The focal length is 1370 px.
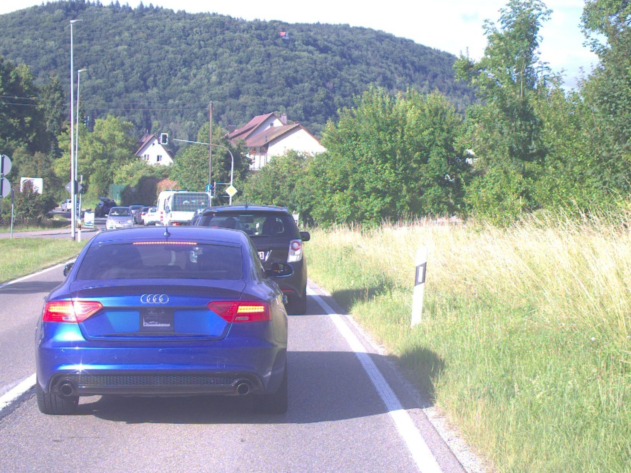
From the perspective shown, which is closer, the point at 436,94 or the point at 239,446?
the point at 239,446

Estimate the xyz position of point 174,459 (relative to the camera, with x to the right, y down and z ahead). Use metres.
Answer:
(-0.86, 1.36, 8.37)

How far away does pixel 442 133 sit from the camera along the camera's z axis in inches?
2794

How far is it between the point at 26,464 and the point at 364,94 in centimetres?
5055

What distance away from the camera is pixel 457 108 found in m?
70.7

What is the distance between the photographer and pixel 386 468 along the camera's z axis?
322 inches

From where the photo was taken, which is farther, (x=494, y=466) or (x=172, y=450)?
(x=172, y=450)

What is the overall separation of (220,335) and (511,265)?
11638 mm

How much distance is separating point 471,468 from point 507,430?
57cm

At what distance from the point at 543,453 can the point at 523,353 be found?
427cm

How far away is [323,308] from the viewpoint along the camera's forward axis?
21.1 metres

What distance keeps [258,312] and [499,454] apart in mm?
1940

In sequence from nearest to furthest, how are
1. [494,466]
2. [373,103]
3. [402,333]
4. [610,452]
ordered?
[610,452] < [494,466] < [402,333] < [373,103]

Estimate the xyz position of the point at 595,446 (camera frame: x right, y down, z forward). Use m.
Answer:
(1.65, 1.23, 8.06)

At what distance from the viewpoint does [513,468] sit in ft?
25.9

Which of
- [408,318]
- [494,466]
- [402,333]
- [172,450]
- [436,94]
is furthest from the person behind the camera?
[436,94]

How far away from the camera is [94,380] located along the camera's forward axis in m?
9.06

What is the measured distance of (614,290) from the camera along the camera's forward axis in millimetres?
13845

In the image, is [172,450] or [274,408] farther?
[274,408]

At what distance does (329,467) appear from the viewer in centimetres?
820

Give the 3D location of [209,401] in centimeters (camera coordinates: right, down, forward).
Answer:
(-76, 119, 986)

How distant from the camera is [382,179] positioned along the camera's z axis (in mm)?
56843

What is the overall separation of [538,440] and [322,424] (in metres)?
1.94
